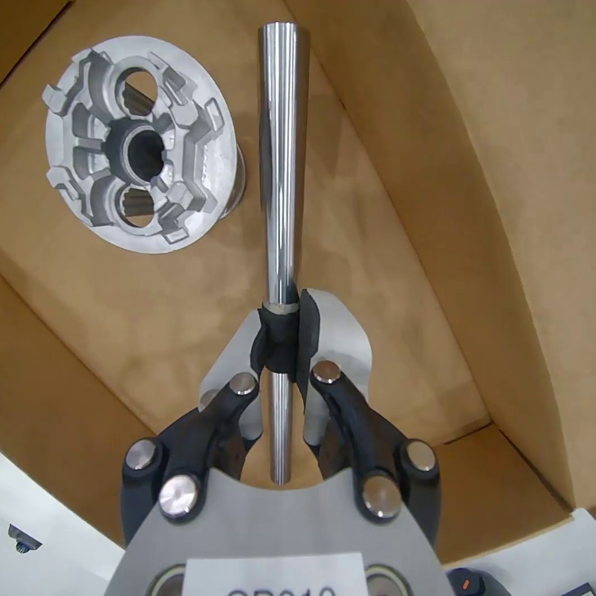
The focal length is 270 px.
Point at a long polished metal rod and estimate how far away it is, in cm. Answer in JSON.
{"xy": [282, 42], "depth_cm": 6.9}
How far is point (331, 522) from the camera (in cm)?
5.2
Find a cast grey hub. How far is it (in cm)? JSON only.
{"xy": [127, 156], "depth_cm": 7.8}
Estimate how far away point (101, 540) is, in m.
0.254
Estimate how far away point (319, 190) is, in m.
0.125
